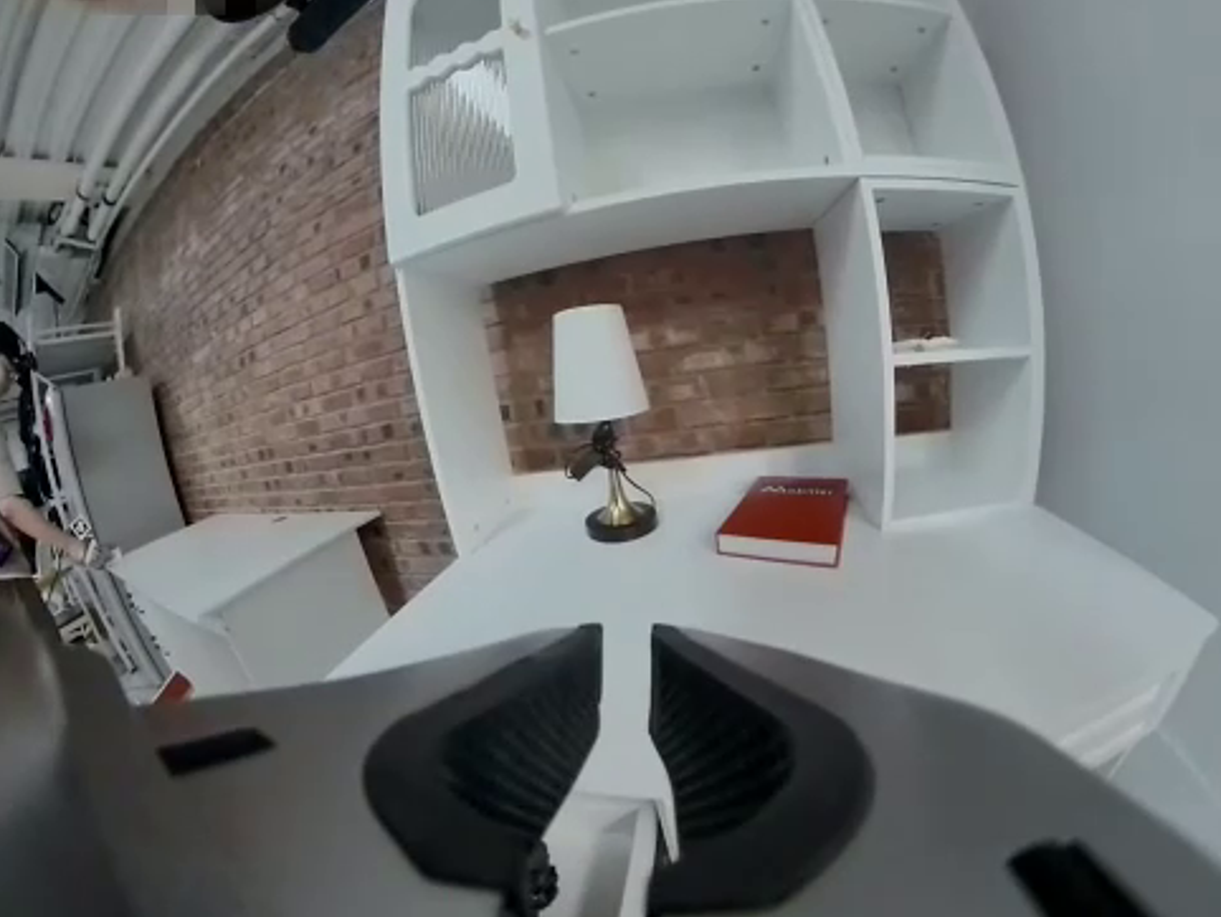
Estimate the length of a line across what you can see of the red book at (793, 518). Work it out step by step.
Actual size ≈ 16.6 cm
Edges: (730, 512), (841, 524)
Size in the image = √((841 - 730)² + (524 - 512)²) = 112 px
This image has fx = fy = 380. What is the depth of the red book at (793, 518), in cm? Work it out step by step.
Depth = focal length · actual size / size in the image = 380 · 16.6 / 112 = 56.3 cm
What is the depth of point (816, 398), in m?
0.77
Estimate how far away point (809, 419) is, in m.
0.78
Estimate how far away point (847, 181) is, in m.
0.42
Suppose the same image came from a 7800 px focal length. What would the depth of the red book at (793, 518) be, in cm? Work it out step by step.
Depth = focal length · actual size / size in the image = 7800 · 16.6 / 112 = 1156.1 cm
